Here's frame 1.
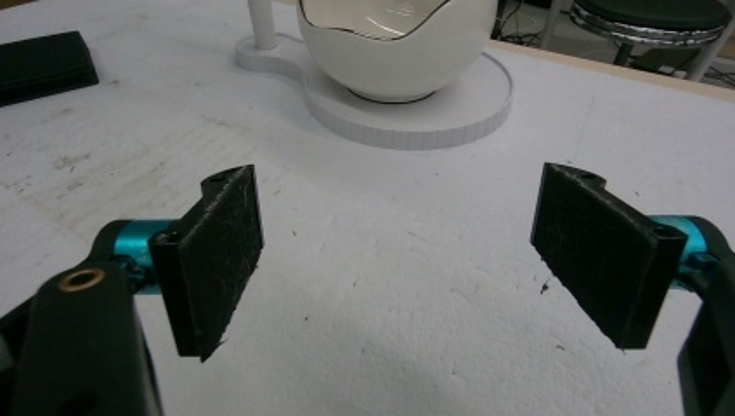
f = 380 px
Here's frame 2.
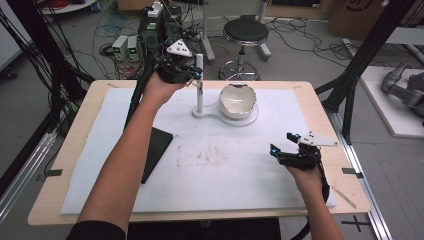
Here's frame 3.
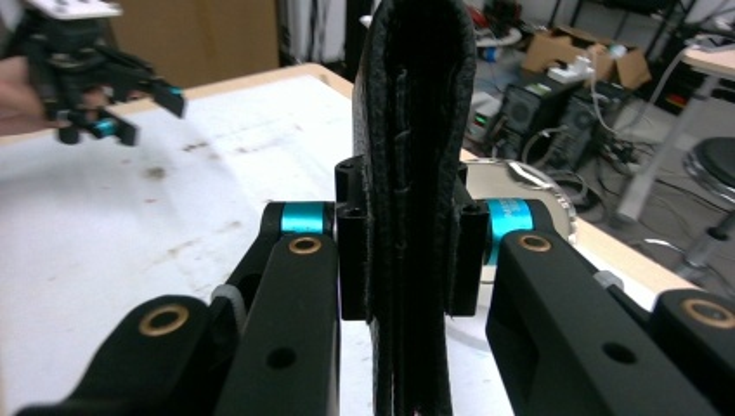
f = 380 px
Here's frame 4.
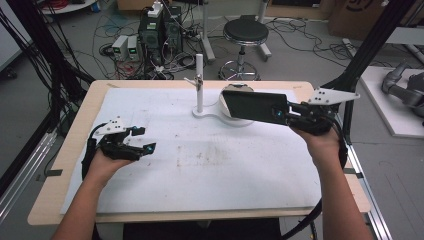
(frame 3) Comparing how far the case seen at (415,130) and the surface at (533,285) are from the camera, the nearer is the surface at (533,285).
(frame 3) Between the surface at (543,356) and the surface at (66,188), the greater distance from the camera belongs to the surface at (66,188).
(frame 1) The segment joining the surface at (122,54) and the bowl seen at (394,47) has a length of 31 centimeters.
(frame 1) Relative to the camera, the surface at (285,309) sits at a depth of 17 centimeters.
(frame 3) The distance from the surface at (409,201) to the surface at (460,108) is 2 centimeters.
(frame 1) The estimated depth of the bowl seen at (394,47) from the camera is 22 centimeters.
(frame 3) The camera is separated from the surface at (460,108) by 8 centimeters.
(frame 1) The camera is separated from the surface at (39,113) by 29 centimeters.
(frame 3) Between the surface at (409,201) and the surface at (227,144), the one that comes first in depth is the surface at (409,201).
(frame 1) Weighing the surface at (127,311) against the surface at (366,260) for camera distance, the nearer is the surface at (127,311).
